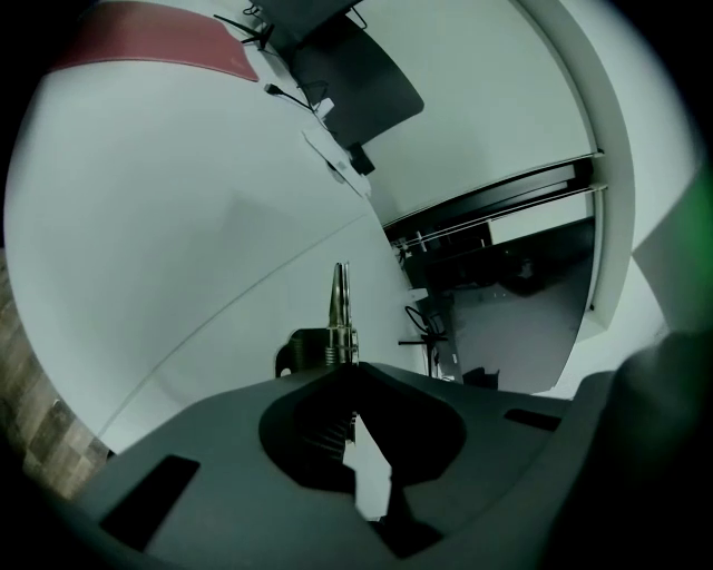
Question: Camera-wise, the spot at pixel x=507, y=233 or the spot at pixel x=399, y=139, which is closer?
A. the spot at pixel x=507, y=233 B. the spot at pixel x=399, y=139
Answer: B

Question: Range to the spot at pixel x=300, y=300?
A. 17.9 centimeters B. 37.1 centimeters C. 76.9 centimeters D. 8.6 centimeters
Answer: A

Question: Estimate the distance between the camera and the spot at pixel x=218, y=356.
A. 5.8 centimeters B. 9.8 centimeters
Answer: B

Question: Is the spot at pixel x=205, y=241 nearer than 20 centimeters to the camera or not?
A. No B. Yes
Answer: B

Question: From the camera, how far is the spot at pixel x=455, y=218?
A. 61.2 centimeters B. 88.4 centimeters
Answer: A

Question: The spot at pixel x=453, y=175: less than 20 centimeters from camera?
A. Yes B. No
Answer: B

